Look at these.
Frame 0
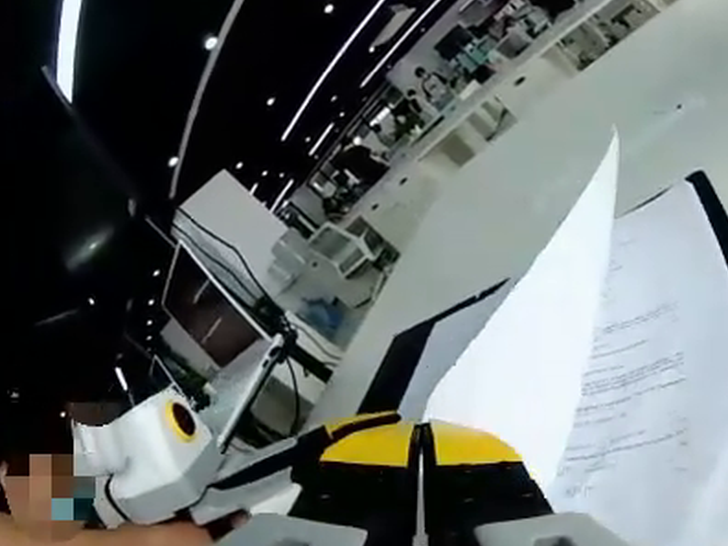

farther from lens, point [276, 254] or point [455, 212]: point [276, 254]
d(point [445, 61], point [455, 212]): 17.6 ft
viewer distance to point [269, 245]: 15.3 ft
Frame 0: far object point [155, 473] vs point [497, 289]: point [497, 289]
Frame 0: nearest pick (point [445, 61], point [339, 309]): point [339, 309]
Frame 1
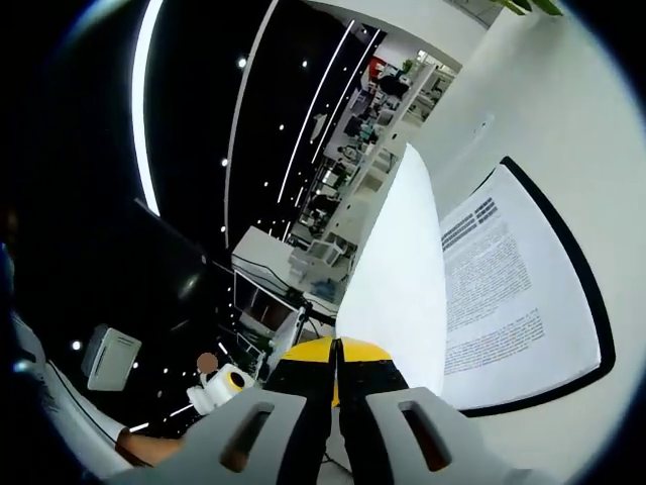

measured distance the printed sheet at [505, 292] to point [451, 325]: 0.3 ft
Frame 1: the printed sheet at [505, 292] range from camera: 0.5 ft
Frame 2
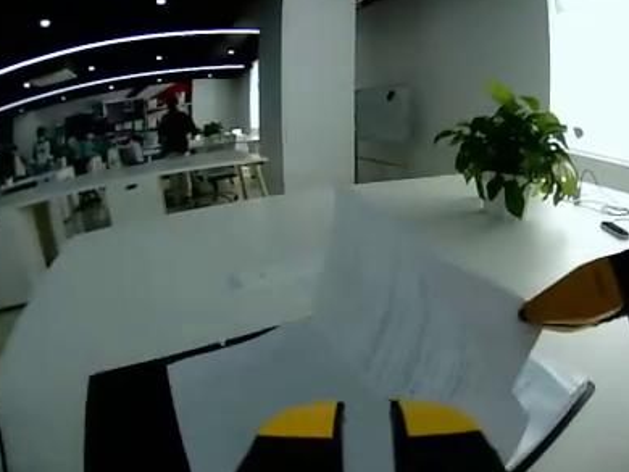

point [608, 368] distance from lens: 0.9 ft
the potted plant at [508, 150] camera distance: 2.4 ft
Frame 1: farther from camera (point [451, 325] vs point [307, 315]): point [307, 315]
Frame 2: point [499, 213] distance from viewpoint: 2.7 ft
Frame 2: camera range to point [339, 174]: 10.3 ft
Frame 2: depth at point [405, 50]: 10.2 ft
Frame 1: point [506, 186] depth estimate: 0.7 ft
